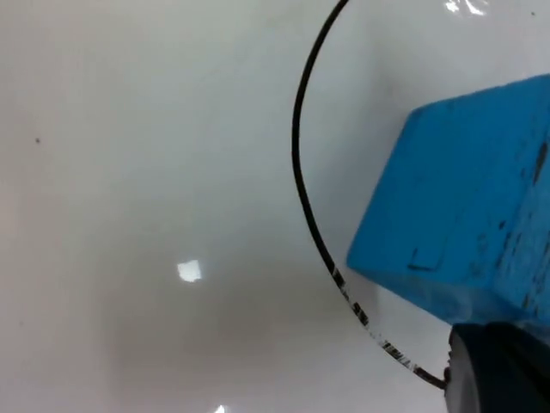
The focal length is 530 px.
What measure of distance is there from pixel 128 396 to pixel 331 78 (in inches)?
4.33

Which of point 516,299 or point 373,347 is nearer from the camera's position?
point 516,299

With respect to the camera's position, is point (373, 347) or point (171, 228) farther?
point (373, 347)

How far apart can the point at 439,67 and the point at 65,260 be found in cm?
13.7

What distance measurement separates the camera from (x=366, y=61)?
0.173 metres

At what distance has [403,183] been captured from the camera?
6.22 inches

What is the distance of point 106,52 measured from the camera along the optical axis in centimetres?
13.8

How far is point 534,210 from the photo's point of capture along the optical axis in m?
0.114

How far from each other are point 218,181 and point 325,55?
54mm

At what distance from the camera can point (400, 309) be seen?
17.8cm

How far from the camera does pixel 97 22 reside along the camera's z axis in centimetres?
13.7

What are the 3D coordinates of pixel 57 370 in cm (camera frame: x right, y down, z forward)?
(-5.5, 3.8, 13.2)

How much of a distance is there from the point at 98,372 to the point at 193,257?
38mm

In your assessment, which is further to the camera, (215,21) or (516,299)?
(215,21)

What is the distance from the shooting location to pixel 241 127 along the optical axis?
0.153 meters

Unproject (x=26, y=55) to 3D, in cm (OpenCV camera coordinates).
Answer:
(-6.1, -3.9, 12.9)

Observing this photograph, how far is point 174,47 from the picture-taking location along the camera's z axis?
14.5cm
